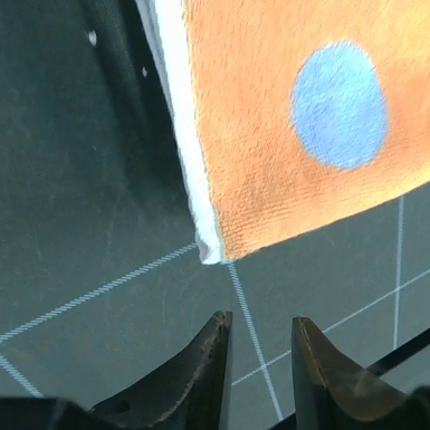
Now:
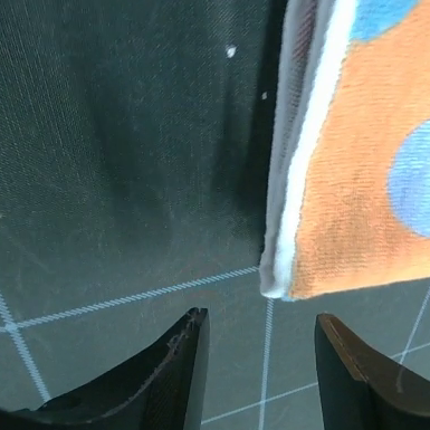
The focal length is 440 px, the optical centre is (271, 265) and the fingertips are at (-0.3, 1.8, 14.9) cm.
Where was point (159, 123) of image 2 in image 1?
[49, 125]
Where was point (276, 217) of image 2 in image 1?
[187, 186]
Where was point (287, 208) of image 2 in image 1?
[189, 174]
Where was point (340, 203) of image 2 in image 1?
[247, 157]
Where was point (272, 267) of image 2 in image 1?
[197, 234]
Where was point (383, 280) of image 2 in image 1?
[319, 222]
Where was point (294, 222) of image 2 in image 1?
[203, 186]
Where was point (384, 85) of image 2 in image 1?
[246, 28]
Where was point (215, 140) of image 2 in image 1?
[111, 127]
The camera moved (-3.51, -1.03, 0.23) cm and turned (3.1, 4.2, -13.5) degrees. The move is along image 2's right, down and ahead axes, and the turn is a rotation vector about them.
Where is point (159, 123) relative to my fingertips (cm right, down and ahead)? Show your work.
In image 1: (49, 125)
Lens distortion: small
Corrected for the turn = (49, 125) rotated by (-3.1, -4.2, 13.5) degrees = (49, 94)
Disparity in x = 49 - 159 = -110 px
Pixels from centre = 49 - 271 = -222 px
Depth = (focal length * move right - pixels from centre * move ahead) / disparity = (440 * (-3.51) - (-222) * 0.23) / (-110) = (-1544.4 - (-51.06)) / (-110) = -1493.34 / (-110) = 13.6 cm
Right of the camera = (x - centre x) * depth / focal length = (159 - 271) * 13.6 / 440 = -3.5 cm
Down from the camera = (y - centre y) * depth / focal length = (123 - 265) * 13.6 / 440 = -4.4 cm
Offset = (right, down, depth) - fingertips = (-3.5, -4.4, 13.6) - (-0.3, 1.8, 14.9) = (-3.2, -6.2, -1.3) cm
Between the fingers? no
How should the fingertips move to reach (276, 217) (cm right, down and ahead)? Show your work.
In image 1: (187, 186)
Lens distortion: small
Corrected for the turn = (187, 186) rotated by (-3.1, -4.2, 13.5) degrees = (173, 188)
Disparity in x = 173 - 276 = -103 px
Pixels from centre = 173 - 271 = -98 px
Depth = (focal length * move right - pixels from centre * move ahead) / disparity = (440 * (-3.51) - (-98) * 0.23) / (-103) = (-1544.4 - (-22.54)) / (-103) = -1521.86 / (-103) = 14.8 cm
Right of the camera = (x - centre x) * depth / focal length = (276 - 271) * 14.8 / 440 = 0.2 cm
Down from the camera = (y - centre y) * depth / focal length = (217 - 265) * 14.8 / 440 = -1.6 cm
Offset = (right, down, depth) - fingertips = (0.2, -1.6, 14.8) - (-0.3, 1.8, 14.9) = (0.5, -3.4, -0.1) cm
Between the fingers? no
